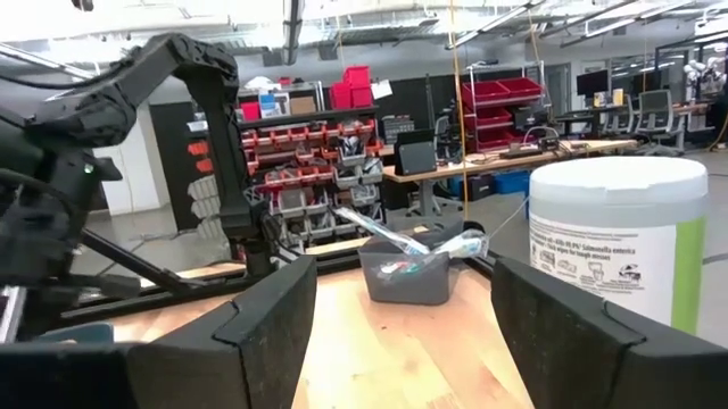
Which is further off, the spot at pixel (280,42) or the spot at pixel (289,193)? the spot at pixel (280,42)
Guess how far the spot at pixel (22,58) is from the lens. 3.72 m
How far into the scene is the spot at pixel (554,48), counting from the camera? 5.01 m
